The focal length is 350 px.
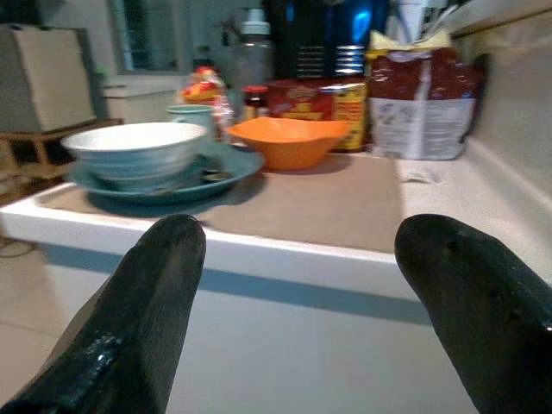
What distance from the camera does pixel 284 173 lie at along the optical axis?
489mm

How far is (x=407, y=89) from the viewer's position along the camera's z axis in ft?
1.761

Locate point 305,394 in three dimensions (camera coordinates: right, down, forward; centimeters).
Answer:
(3.5, 20.4, 37.2)

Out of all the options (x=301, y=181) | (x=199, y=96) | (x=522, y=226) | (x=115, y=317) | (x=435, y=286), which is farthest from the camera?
(x=199, y=96)

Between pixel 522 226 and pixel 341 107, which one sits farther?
pixel 341 107

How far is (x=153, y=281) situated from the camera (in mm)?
66

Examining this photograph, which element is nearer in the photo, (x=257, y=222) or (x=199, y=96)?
(x=257, y=222)

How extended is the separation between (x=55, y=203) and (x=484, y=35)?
0.648 metres

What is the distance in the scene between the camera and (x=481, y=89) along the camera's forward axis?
534mm

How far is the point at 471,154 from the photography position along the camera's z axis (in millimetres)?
530

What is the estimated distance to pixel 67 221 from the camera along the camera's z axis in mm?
350

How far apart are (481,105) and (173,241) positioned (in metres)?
0.584

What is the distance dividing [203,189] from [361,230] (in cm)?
16.3

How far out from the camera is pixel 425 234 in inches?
3.56

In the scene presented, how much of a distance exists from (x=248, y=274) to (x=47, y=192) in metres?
0.267

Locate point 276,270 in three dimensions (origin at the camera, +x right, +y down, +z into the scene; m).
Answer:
(0.003, 0.058, 0.304)

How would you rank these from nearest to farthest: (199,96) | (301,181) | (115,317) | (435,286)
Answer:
(115,317), (435,286), (301,181), (199,96)

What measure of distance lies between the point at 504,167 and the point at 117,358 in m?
0.484

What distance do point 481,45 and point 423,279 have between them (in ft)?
1.991

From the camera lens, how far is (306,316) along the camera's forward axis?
1.074ft

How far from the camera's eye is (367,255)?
0.284 metres

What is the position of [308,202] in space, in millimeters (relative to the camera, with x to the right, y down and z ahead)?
(39, -1, 392)
